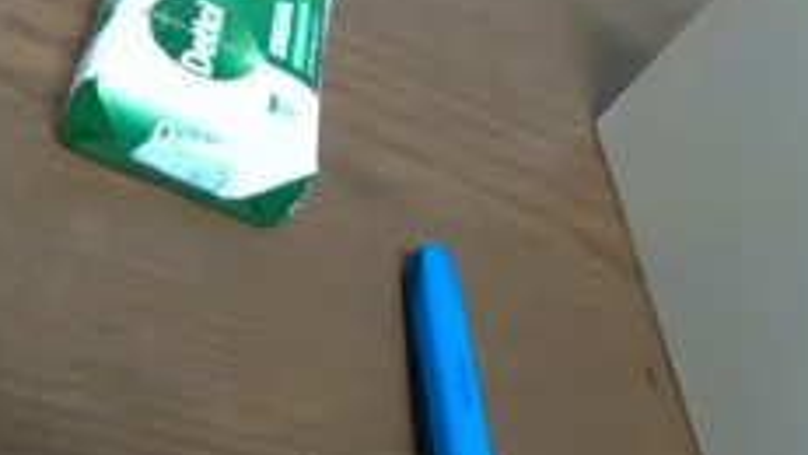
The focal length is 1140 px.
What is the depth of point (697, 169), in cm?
32.7
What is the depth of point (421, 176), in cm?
32.0
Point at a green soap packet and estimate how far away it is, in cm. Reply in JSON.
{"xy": [197, 92], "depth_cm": 25.4}
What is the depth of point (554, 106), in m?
0.374
